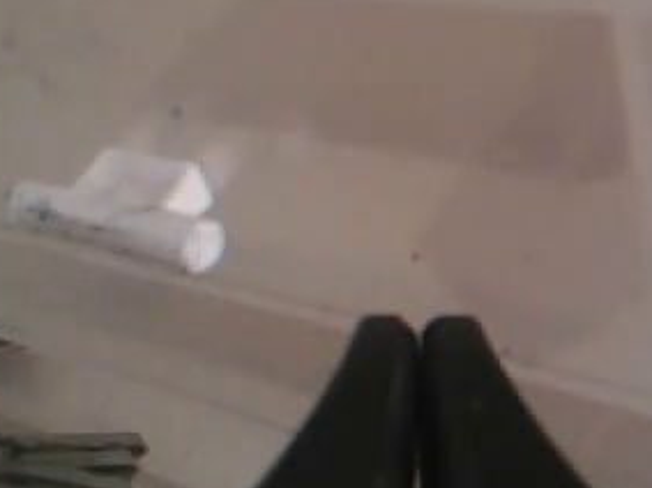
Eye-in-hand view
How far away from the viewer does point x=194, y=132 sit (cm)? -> Approximately 13 cm
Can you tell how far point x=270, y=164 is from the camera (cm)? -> Approximately 13 cm
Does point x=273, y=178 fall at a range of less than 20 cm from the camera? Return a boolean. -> True
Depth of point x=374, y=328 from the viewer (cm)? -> Approximately 11 cm
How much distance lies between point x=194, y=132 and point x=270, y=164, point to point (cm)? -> Approximately 1 cm
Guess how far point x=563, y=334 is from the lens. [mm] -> Approximately 129 mm
